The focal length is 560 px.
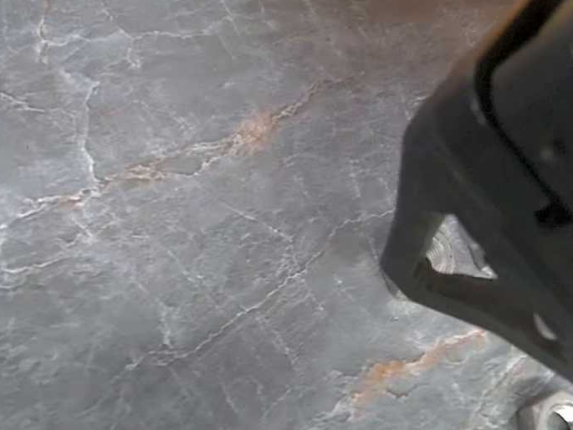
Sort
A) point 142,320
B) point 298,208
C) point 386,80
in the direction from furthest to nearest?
1. point 386,80
2. point 298,208
3. point 142,320

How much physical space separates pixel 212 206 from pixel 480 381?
11.4cm

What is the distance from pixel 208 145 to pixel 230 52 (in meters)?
0.04

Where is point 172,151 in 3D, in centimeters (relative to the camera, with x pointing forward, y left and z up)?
(21.7, 4.2, 2.1)

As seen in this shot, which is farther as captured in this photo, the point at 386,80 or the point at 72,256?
the point at 386,80

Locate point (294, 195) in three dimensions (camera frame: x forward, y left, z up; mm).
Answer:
(216, -4, 6)

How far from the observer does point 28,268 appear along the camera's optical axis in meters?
0.19

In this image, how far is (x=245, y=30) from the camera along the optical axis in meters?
0.24

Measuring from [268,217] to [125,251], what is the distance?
52 mm

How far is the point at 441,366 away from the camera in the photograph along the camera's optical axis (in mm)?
196

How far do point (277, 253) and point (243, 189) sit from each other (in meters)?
0.03

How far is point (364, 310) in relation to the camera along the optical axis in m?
0.20

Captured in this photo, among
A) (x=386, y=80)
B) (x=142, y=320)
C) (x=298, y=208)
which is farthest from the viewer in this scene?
(x=386, y=80)

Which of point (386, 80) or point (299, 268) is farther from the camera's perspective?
point (386, 80)

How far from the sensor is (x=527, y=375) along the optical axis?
0.20 metres

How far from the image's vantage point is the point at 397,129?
9.21 inches

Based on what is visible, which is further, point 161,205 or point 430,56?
point 430,56

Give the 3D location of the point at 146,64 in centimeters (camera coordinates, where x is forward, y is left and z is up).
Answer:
(23.1, 5.4, 5.4)

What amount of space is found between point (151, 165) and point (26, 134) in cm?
4.5

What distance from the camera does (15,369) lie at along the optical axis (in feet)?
0.59

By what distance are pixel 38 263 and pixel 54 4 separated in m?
0.10

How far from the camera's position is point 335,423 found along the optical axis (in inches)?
7.23

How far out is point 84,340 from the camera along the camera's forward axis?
0.608 ft
